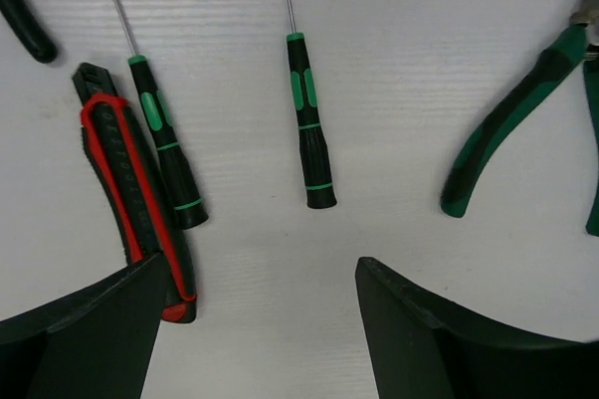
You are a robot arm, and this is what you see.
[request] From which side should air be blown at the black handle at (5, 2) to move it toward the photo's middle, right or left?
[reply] left
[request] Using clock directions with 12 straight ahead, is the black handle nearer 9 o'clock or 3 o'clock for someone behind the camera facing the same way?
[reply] 9 o'clock
